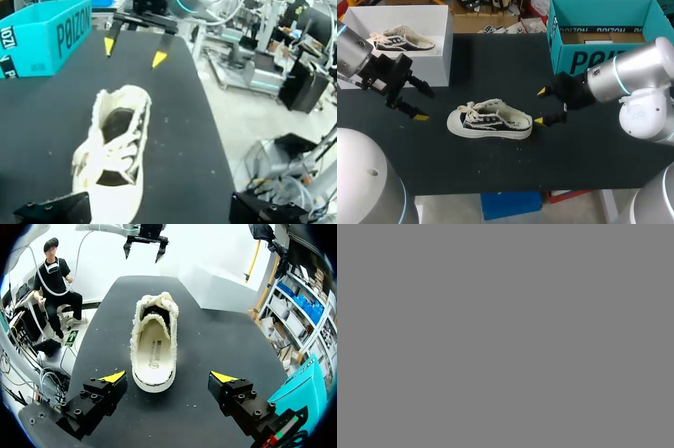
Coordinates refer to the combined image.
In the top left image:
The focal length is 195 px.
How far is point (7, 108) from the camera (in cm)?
34.7
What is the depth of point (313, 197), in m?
0.735
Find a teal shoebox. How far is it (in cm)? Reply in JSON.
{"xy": [35, 36], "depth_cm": 36.6}
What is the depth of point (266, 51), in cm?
216.2
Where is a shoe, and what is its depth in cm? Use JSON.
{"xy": [113, 151], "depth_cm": 23.4}
